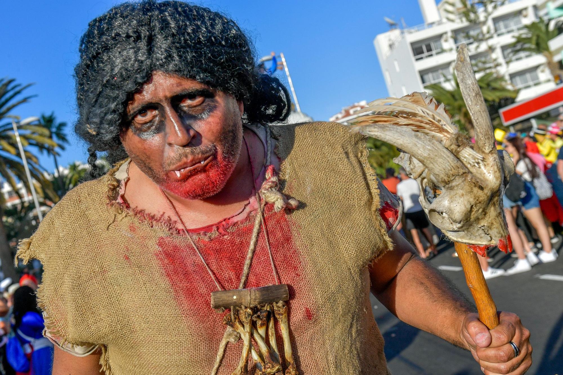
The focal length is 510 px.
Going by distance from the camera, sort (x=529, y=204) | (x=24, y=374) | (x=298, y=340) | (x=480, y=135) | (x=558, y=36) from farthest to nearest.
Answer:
(x=558, y=36) > (x=529, y=204) > (x=24, y=374) > (x=298, y=340) > (x=480, y=135)

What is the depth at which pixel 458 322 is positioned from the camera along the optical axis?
1839mm

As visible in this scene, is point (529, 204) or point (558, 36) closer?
point (529, 204)

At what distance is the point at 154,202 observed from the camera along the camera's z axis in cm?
194

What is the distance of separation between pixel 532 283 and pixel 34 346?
577cm

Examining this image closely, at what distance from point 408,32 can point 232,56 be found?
49762mm

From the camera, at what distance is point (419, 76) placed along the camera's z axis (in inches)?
1843

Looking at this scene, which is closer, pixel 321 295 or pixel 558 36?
pixel 321 295

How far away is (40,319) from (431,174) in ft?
14.4

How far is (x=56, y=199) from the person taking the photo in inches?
790

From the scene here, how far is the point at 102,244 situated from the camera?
6.02ft

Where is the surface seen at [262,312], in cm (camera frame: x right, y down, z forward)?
(-6, 42, 171)

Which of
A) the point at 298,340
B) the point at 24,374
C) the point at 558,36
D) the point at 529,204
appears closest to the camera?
the point at 298,340

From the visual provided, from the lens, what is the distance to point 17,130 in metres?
19.0

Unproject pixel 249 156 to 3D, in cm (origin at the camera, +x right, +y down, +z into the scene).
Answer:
(-13, -12, 203)

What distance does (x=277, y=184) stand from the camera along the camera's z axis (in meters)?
1.92

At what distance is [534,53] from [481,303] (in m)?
49.2

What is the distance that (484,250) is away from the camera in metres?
1.66

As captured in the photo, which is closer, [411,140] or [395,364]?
[411,140]

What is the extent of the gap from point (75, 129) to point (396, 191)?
8776mm

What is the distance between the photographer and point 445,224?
1.61 meters

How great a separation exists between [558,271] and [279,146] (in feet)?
20.1

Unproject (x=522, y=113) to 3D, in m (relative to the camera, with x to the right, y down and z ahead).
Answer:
(6.61, -2.02, 13.96)
